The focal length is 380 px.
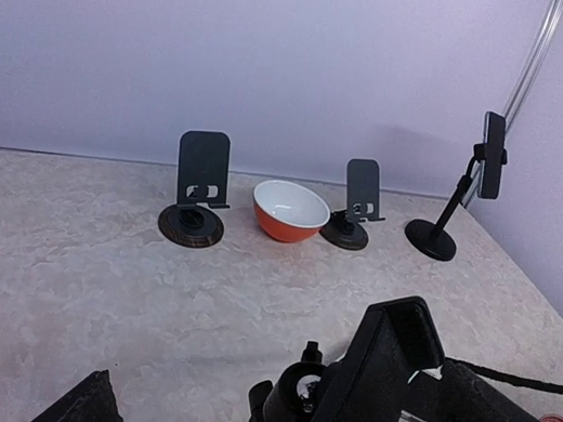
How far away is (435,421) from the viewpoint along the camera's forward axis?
1.179ft

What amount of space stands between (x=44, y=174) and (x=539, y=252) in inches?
40.55

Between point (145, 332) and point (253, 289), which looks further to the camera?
point (253, 289)

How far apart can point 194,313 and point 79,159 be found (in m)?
0.35

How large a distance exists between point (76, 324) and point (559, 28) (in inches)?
44.59

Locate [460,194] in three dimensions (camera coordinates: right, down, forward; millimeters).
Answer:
(330, -30, 651)

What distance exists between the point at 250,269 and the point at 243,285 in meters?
0.03

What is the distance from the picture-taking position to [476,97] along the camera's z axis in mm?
795

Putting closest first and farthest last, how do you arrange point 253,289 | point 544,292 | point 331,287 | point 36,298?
point 36,298 < point 253,289 < point 331,287 < point 544,292

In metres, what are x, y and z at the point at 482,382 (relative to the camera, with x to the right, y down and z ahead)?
(0.049, 0.042, 0.079)

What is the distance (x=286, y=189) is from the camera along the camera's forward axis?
60.5 cm

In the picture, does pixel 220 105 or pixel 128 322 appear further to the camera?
pixel 220 105

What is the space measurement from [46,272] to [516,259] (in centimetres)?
97.5

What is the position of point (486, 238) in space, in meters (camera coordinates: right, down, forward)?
(0.487, 0.067, 0.819)

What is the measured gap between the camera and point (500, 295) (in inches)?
24.95

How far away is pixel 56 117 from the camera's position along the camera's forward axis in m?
0.56

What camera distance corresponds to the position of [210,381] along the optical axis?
0.34 metres

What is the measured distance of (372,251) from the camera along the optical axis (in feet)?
2.05

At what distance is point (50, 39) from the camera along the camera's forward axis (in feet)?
1.57

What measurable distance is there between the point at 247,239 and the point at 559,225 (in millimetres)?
716

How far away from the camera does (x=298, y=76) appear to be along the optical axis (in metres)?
0.65

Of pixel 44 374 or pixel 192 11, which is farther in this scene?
pixel 192 11

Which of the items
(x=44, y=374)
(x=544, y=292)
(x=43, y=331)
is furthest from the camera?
(x=544, y=292)
